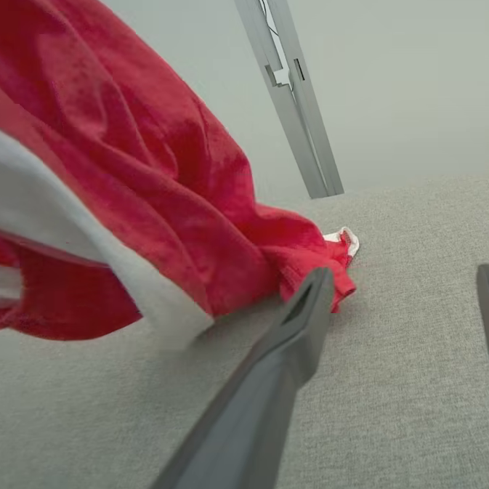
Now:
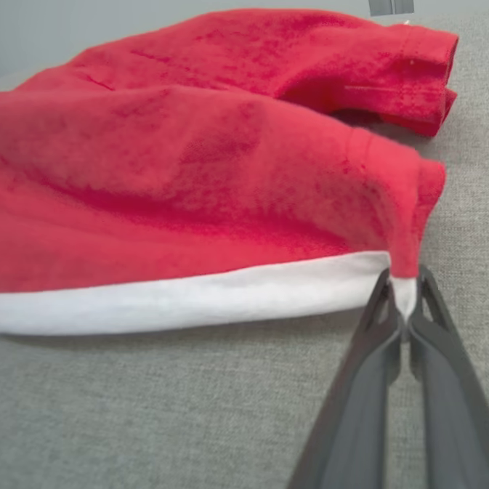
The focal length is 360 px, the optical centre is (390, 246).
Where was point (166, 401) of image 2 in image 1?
out of view
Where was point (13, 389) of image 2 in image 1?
out of view
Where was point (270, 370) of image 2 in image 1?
out of view
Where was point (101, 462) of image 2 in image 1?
out of view
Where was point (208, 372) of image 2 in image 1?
out of view
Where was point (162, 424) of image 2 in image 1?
out of view
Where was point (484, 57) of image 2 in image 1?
[373, 243]
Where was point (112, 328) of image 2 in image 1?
out of view
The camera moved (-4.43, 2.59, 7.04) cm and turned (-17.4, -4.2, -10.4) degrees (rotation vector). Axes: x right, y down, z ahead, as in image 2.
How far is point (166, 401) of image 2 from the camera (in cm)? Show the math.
In image 1: out of view, so can't triangulate
Depth by eye: about 12.2 cm
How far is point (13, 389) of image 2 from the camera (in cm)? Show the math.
In image 1: out of view, so can't triangulate
Depth by eye: about 13.3 cm
